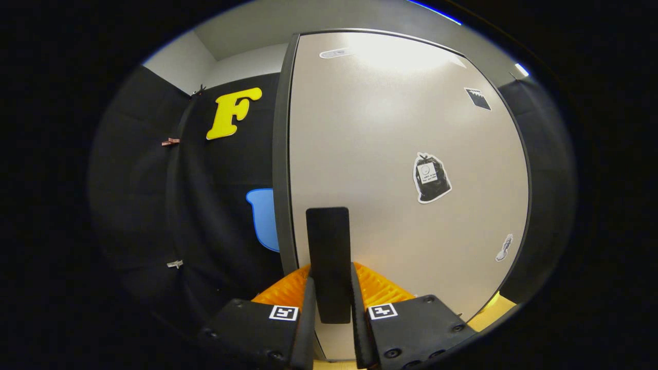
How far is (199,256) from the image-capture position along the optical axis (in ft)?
1.691

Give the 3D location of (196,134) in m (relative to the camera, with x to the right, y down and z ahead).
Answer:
(-0.650, -0.300, 0.561)

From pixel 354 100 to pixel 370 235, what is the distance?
15.4 centimetres

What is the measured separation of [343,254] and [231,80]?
1082mm

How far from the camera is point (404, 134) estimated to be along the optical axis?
14.4 centimetres

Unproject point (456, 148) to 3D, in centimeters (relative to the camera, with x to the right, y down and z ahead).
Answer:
(14.2, -5.1, 13.9)

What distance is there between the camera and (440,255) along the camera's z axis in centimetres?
13.0

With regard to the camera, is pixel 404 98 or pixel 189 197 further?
pixel 189 197

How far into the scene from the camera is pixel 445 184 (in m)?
0.139

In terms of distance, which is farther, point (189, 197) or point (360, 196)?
point (189, 197)

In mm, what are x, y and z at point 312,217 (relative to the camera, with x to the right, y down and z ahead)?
(-11, 22, 108)

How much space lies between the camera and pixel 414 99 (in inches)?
5.74

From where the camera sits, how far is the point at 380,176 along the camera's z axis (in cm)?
14.4

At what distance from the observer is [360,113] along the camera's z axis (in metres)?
0.148

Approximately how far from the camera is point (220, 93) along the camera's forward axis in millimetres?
602

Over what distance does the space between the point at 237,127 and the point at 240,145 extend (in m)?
0.103

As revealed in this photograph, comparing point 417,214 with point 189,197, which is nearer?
point 417,214

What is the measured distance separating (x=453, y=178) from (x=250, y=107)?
809mm

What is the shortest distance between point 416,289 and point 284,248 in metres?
0.150

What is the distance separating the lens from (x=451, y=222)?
0.451 feet

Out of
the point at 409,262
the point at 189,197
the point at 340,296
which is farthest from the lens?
the point at 189,197

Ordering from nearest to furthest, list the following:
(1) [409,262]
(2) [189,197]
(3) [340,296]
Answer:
(3) [340,296] → (1) [409,262] → (2) [189,197]

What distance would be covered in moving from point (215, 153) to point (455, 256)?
2.738 feet
